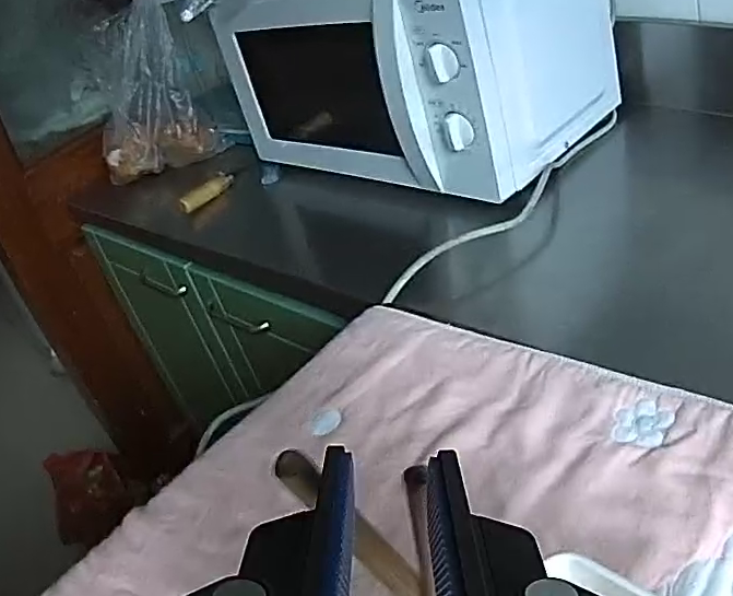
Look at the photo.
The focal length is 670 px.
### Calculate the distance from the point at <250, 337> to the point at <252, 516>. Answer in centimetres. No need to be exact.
47 cm

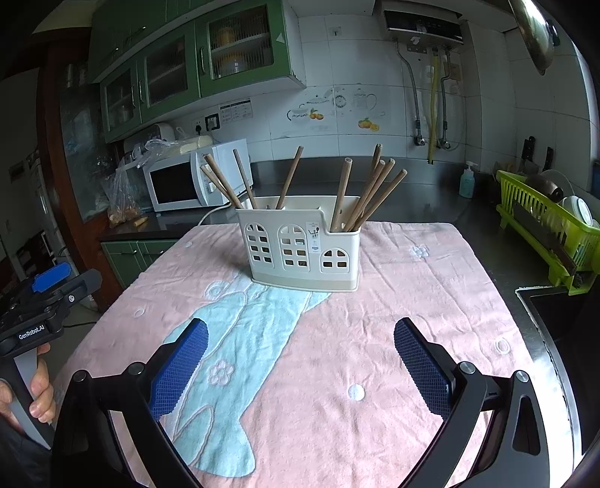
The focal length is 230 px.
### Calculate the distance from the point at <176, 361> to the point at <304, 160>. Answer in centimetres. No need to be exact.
109 cm

